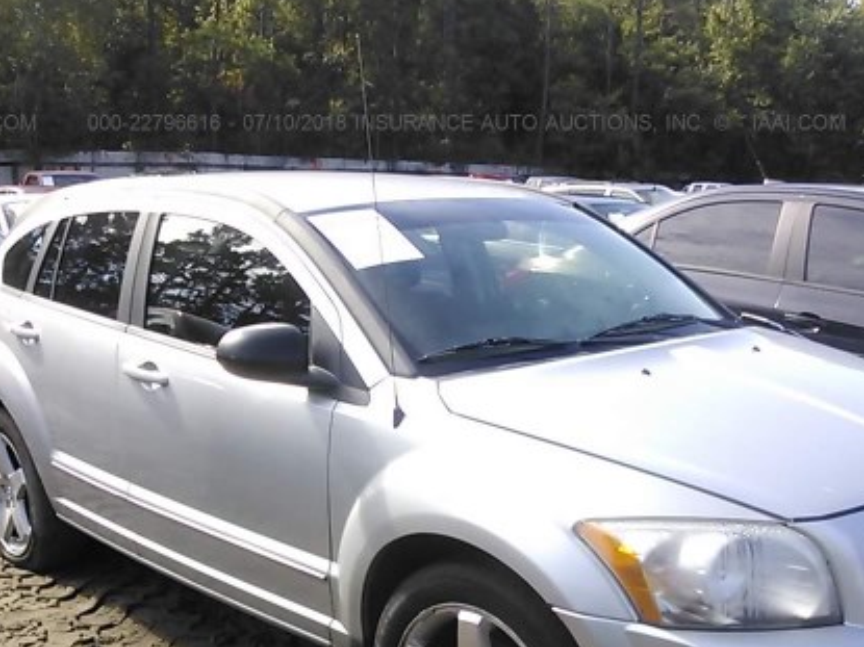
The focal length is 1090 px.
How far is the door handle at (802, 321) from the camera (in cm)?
572.7
